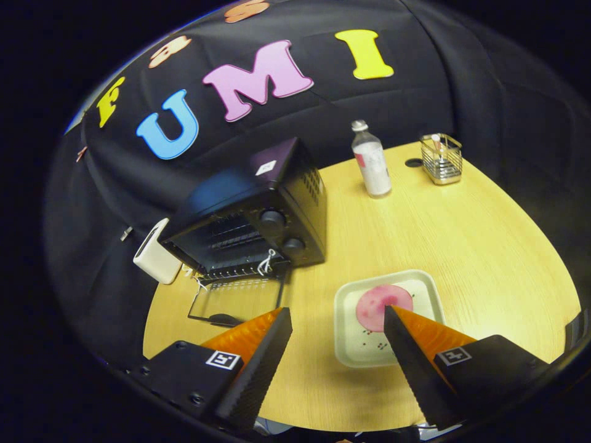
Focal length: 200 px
[request] I want to know how far the capped bottle near <371, 161> is from the camera. In metres, please. Roughly is fine. Digits only.
[reply] 0.38
[request] Out of the surface at <463, 175> and the pale square tray near <353, 344>, which is closer in?
[reply] pale square tray near <353, 344>
[request] I want the one farther from the camera, the food near <372, 307> or the surface at <440, 210>.
[reply] surface at <440, 210>
[request] Depth to the wooden table near <476, 246>, please. In metres, please. Roughly is fine. Digits only.
[reply] 0.22
